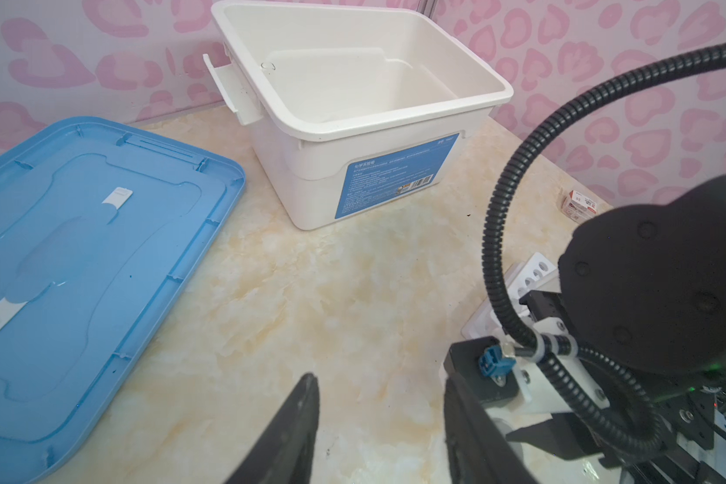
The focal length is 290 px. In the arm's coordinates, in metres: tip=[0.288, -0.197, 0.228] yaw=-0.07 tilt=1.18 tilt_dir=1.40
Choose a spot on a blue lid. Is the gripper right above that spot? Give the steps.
Blue lid: at (95, 263)
Spot straight below the gripper: (316, 453)
Offset right in the picture ~ -0.240 m
Offset up in the picture ~ 0.142 m
Picture right, in the arm's axes = (cos(yaw), sin(yaw)) = (cos(-0.07), sin(-0.07)) = (0.998, -0.070)
Picture up, in the arm's axes = (-sin(yaw), cos(yaw)) = (0.070, 0.998)
Move = offset right * picture right + offset up * picture up = -0.240 * (0.998, -0.070) + 0.142 * (0.070, 0.998) = (-0.230, 0.159) m
New position = tip + move = (0.288, -0.197) + (-0.230, 0.159) = (0.058, -0.038) m
Length of the move = sqrt((-0.230)**2 + 0.159**2) = 0.280 m
Lined up (within 0.02 m)? 0.280 >= 0.02, so no
